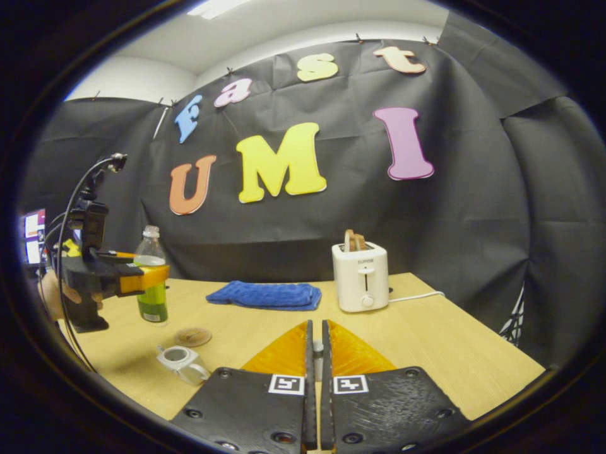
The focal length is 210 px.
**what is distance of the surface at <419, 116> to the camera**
roughly 509 mm

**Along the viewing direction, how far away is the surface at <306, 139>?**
roughly 683 mm

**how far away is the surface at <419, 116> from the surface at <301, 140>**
roughly 439 mm

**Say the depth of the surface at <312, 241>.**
roughly 684 mm

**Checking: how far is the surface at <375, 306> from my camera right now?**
roughly 416 mm

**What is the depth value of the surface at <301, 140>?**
roughly 689 mm

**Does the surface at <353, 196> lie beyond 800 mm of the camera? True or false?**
false

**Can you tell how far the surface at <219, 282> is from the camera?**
roughly 822 mm

